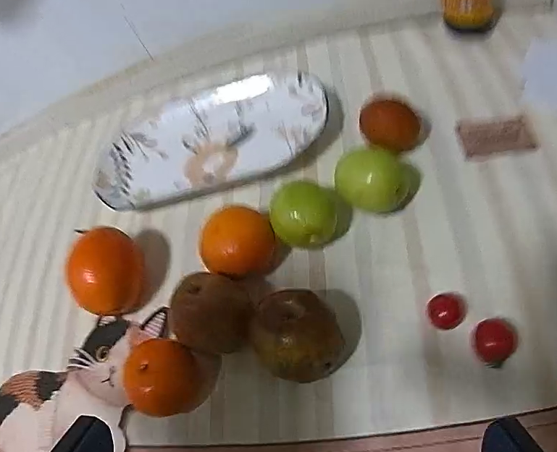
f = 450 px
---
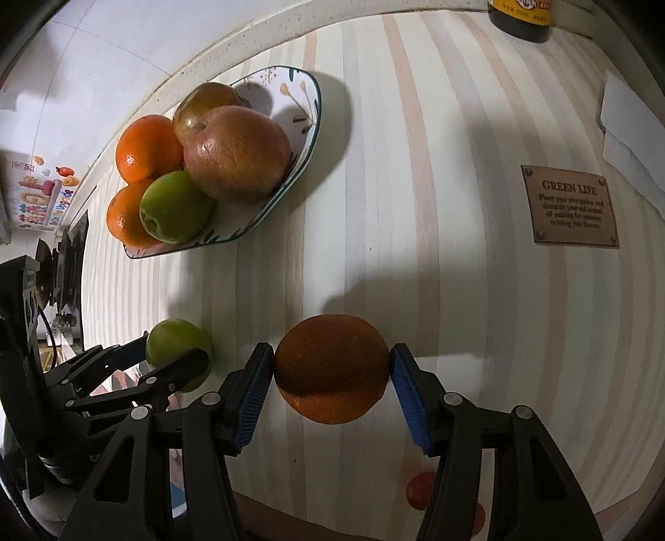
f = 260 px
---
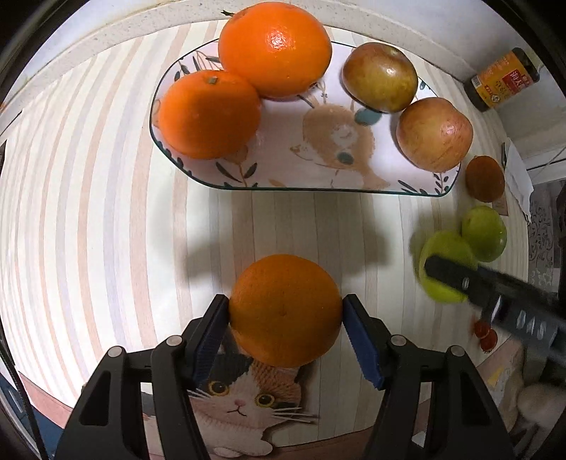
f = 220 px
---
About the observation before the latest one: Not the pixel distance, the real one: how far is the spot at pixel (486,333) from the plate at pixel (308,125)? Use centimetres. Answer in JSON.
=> {"value_cm": 16.1}
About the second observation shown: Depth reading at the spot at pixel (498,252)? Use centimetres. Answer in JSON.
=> {"value_cm": 11.4}
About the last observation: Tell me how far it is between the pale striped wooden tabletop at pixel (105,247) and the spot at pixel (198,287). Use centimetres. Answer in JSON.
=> {"value_cm": 8.5}
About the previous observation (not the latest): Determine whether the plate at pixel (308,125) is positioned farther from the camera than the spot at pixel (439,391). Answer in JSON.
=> {"value": true}
